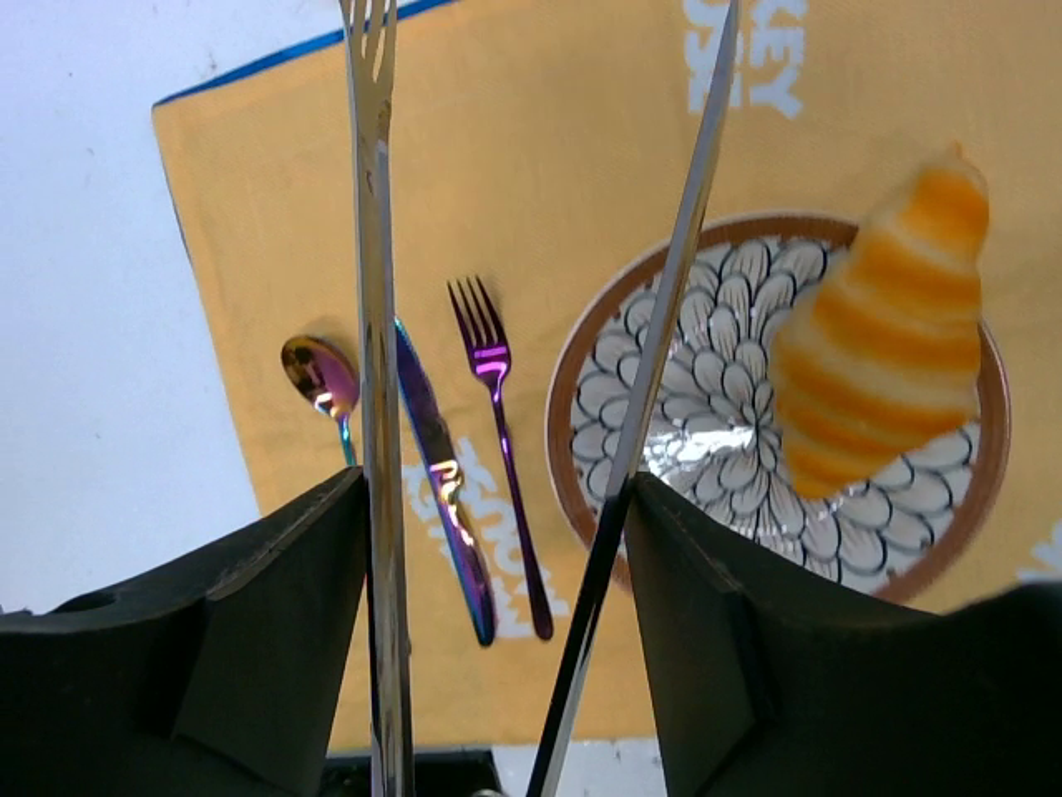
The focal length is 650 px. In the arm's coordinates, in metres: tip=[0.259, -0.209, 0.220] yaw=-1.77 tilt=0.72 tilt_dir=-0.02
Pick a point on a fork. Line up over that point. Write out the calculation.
Fork: at (482, 327)
Spot straight below the gripper: (568, 382)
Error right in the picture ~ -0.049 m
Error up in the picture ~ 0.024 m
Picture right, in the arm's axes = (cos(yaw), sin(yaw)) = (cos(-1.77), sin(-1.77)) = (-0.198, -0.980)
Picture up, in the arm's axes = (-sin(yaw), cos(yaw)) = (0.980, -0.198)
Move = error right * picture right + error up * picture up = -0.049 * (-0.198, -0.980) + 0.024 * (0.980, -0.198) = (0.033, 0.043) m
Target = tip + move = (0.259, -0.209) + (0.033, 0.043) = (0.292, -0.166) m
Distance to move = sqrt(0.033**2 + 0.043**2) = 0.054 m
Lined up already (within 0.02 m)? 0.054 >= 0.02, so no
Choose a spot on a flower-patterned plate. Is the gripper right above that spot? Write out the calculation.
Flower-patterned plate: at (883, 538)
Spot straight below the gripper: (568, 382)
Error right in the picture ~ 0.156 m
Error up in the picture ~ -0.074 m
Picture right, in the arm's axes = (cos(yaw), sin(yaw)) = (cos(-1.77), sin(-1.77)) = (-0.198, -0.980)
Picture up, in the arm's axes = (-sin(yaw), cos(yaw)) = (0.980, -0.198)
Move = error right * picture right + error up * picture up = 0.156 * (-0.198, -0.980) + (-0.074) * (0.980, -0.198) = (-0.103, -0.138) m
Target = tip + move = (0.259, -0.209) + (-0.103, -0.138) = (0.156, -0.347) m
Distance to move = sqrt((-0.103)**2 + (-0.138)**2) = 0.172 m
Lined up (within 0.02 m)? 0.172 >= 0.02, so no
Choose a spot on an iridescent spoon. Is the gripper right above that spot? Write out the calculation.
Iridescent spoon: at (322, 374)
Spot straight below the gripper: (568, 382)
Error right in the picture ~ -0.135 m
Error up in the picture ~ -0.001 m
Picture right, in the arm's axes = (cos(yaw), sin(yaw)) = (cos(-1.77), sin(-1.77)) = (-0.198, -0.980)
Picture up, in the arm's axes = (-sin(yaw), cos(yaw)) = (0.980, -0.198)
Move = error right * picture right + error up * picture up = -0.135 * (-0.198, -0.980) + (-0.001) * (0.980, -0.198) = (0.026, 0.132) m
Target = tip + move = (0.259, -0.209) + (0.026, 0.132) = (0.285, -0.077) m
Distance to move = sqrt(0.026**2 + 0.132**2) = 0.135 m
Lined up (within 0.02 m)? 0.135 >= 0.02, so no
